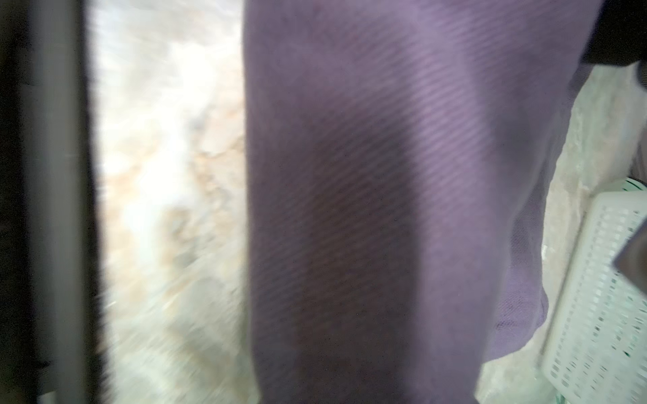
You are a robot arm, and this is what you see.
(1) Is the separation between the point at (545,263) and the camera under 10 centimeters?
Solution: Nope.
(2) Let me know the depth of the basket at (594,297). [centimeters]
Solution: Roughly 30.8 centimeters.
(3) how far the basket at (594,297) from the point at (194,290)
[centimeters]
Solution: Roughly 48.1 centimeters.
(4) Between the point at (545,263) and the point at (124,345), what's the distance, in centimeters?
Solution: Roughly 43.0 centimeters.
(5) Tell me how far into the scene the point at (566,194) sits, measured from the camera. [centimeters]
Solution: Roughly 29.6 centimeters.
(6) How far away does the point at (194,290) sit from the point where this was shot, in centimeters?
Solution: Roughly 9.2 centimeters.
